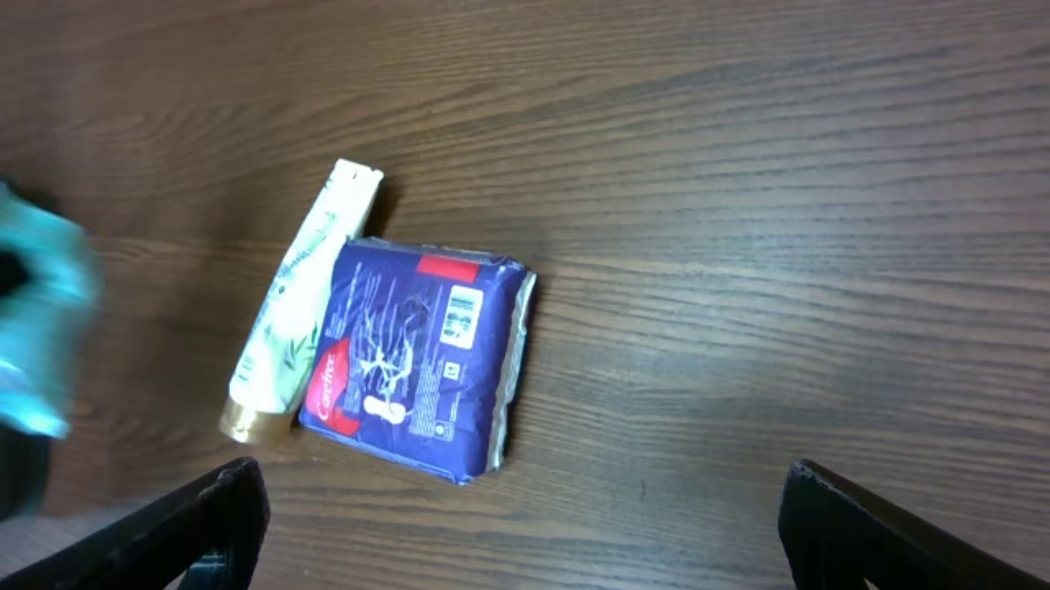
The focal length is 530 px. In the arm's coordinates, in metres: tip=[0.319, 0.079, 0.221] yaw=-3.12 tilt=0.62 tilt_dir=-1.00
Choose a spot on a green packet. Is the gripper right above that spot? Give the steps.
Green packet: at (33, 326)
Where the gripper would land: (660, 385)
Gap right in the picture ≈ -0.275 m
Gap up in the picture ≈ 0.031 m
Picture right, in the arm's axes = (cos(yaw), sin(yaw)) = (cos(-3.12), sin(-3.12)) = (-1.000, -0.022)
Picture up, in the arm's axes = (-sin(yaw), cos(yaw)) = (0.022, -1.000)
Move = gap right × picture right + gap up × picture up = -0.275 × (-1.000, -0.022) + 0.031 × (0.022, -1.000) = (0.276, -0.025) m
New position = tip + move = (0.319, 0.079) + (0.276, -0.025) = (0.595, 0.054) m
Length of the move = √(0.276² + (-0.025)²) = 0.277 m
Lined up (within 0.02 m)? 0.277 ≥ 0.02, so no
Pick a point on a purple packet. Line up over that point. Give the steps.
Purple packet: at (417, 358)
Where the gripper would land: (660, 385)
Gap right in the picture ≈ -0.129 m
Gap up in the picture ≈ 0.016 m
Picture right, in the arm's axes = (cos(yaw), sin(yaw)) = (cos(-3.12), sin(-3.12)) = (-1.000, -0.022)
Picture up, in the arm's axes = (-sin(yaw), cos(yaw)) = (0.022, -1.000)
Move = gap right × picture right + gap up × picture up = -0.129 × (-1.000, -0.022) + 0.016 × (0.022, -1.000) = (0.129, -0.013) m
New position = tip + move = (0.319, 0.079) + (0.129, -0.013) = (0.448, 0.066) m
Length of the move = √(0.129² + (-0.013)²) = 0.130 m
Already lined up (within 0.02 m)? 0.130 ≥ 0.02, so no
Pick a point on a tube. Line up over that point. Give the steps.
Tube: at (305, 320)
Where the gripper would land: (660, 385)
Gap right in the picture ≈ -0.238 m
Gap up in the picture ≈ 0.039 m
Picture right, in the arm's axes = (cos(yaw), sin(yaw)) = (cos(-3.12), sin(-3.12)) = (-1.000, -0.022)
Picture up, in the arm's axes = (-sin(yaw), cos(yaw)) = (0.022, -1.000)
Move = gap right × picture right + gap up × picture up = -0.238 × (-1.000, -0.022) + 0.039 × (0.022, -1.000) = (0.239, -0.034) m
New position = tip + move = (0.319, 0.079) + (0.239, -0.034) = (0.558, 0.045) m
Length of the move = √(0.239² + (-0.034)²) = 0.241 m
Already lined up (within 0.02 m)? 0.241 ≥ 0.02, so no
